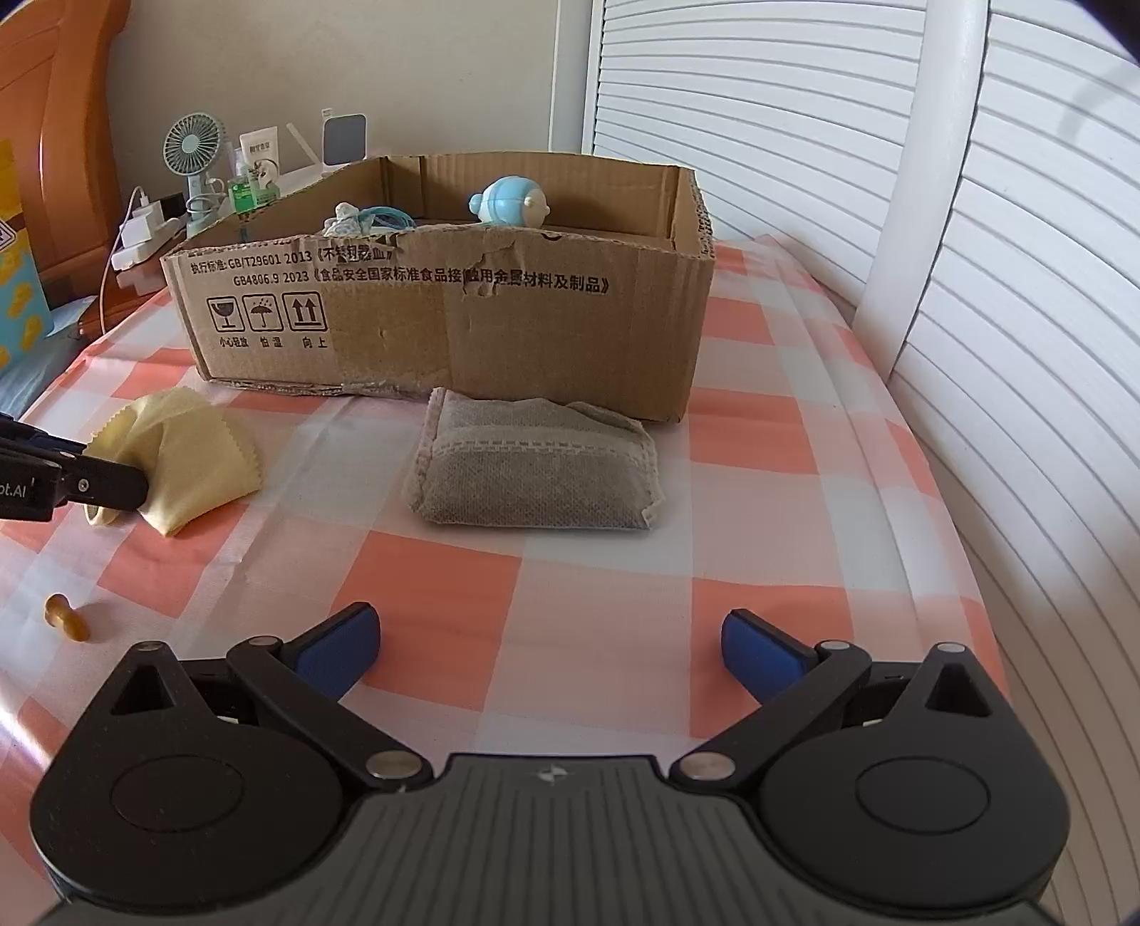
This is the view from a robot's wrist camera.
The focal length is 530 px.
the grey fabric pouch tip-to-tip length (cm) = 8.9
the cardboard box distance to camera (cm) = 19.1
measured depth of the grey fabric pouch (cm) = 17.7
